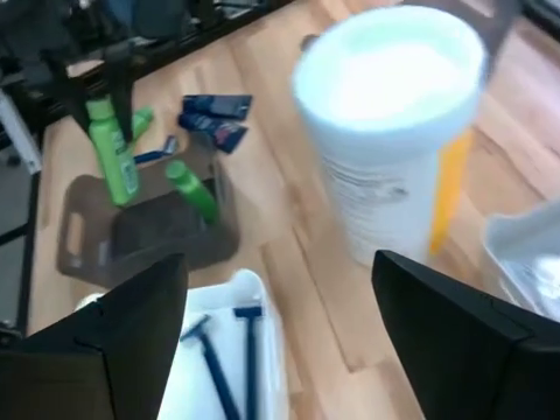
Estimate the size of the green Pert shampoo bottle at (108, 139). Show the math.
Physical size: about 9.6 cm
Edges: (95, 99), (130, 201)
Size in the image = sqrt((130 - 95)^2 + (201 - 99)^2) = 108 px
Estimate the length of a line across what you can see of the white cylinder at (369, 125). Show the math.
Physical size: about 8.5 cm
Edges: (295, 101), (439, 149)
Size in the image = sqrt((439 - 295)^2 + (149 - 101)^2) = 152 px
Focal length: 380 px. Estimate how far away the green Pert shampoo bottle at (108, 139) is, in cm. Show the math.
Depth = focal length * physical size / size in the image = 380 * 9.6 / 108 = 33.8 cm
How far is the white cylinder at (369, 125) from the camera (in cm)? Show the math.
Depth = focal length * physical size / size in the image = 380 * 8.5 / 152 = 21.2 cm
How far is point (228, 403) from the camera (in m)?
0.350
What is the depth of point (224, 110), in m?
0.549
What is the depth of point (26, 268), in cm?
54.0
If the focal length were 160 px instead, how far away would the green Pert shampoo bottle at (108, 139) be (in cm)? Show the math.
Depth = focal length * physical size / size in the image = 160 * 9.6 / 108 = 14.2 cm
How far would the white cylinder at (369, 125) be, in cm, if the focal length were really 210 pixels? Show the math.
Depth = focal length * physical size / size in the image = 210 * 8.5 / 152 = 11.7 cm
